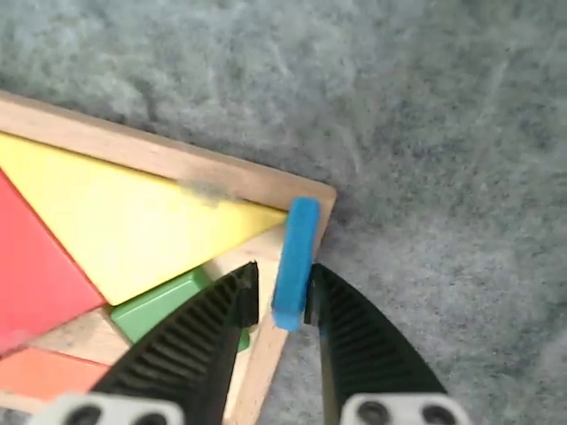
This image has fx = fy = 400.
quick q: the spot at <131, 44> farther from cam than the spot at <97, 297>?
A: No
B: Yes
A: No
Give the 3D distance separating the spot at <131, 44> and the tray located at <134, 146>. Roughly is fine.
3 cm
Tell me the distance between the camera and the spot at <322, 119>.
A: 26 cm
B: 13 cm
B: 13 cm
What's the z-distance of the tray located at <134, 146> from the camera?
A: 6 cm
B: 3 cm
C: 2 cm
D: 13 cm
D: 13 cm
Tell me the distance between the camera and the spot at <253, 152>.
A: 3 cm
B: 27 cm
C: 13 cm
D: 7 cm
C: 13 cm
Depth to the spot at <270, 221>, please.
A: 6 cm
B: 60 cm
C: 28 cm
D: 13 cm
D: 13 cm
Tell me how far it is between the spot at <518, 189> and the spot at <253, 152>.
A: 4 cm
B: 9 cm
B: 9 cm
